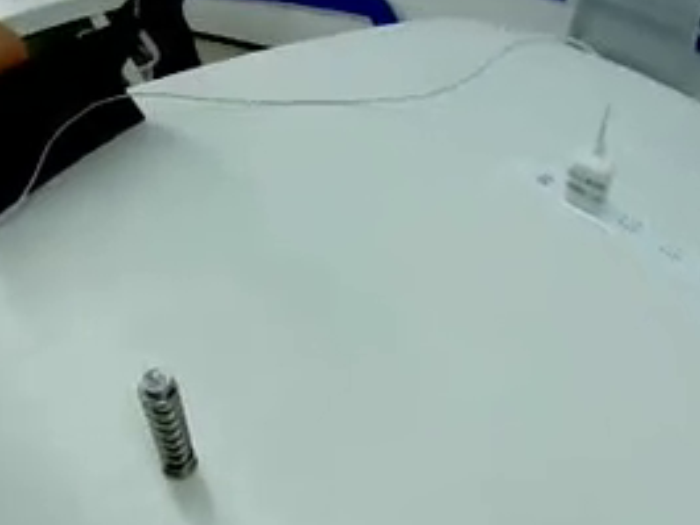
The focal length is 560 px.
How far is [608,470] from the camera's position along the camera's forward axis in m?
0.238

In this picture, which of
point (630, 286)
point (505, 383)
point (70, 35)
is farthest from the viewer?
point (70, 35)

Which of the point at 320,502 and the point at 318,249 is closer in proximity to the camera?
the point at 320,502

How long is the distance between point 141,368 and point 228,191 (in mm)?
191

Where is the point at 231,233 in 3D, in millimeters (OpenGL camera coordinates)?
(-82, 20, -379)

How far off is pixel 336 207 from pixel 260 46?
3365 millimetres

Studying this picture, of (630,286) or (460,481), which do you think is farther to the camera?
(630,286)

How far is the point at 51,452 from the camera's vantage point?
0.731 ft

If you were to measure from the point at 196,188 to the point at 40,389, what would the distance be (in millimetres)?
220

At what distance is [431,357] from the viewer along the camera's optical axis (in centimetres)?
29.2

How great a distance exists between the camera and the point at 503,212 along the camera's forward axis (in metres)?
0.419

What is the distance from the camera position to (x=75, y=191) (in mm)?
431

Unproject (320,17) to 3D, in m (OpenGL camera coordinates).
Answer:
(-0.084, 1.379, -2.935)

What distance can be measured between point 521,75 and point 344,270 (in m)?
0.540

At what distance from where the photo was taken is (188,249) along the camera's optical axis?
0.362 metres

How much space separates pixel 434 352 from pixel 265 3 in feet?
11.125

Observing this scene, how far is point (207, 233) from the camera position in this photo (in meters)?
0.377

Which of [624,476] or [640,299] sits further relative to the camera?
[640,299]

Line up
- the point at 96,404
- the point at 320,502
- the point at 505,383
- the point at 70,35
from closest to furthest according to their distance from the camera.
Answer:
the point at 320,502, the point at 96,404, the point at 505,383, the point at 70,35

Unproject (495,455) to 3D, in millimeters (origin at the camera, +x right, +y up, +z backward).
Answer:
(72, -85, -243)

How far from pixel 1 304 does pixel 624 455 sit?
0.379 m

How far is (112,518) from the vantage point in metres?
0.200

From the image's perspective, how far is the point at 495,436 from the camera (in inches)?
9.91
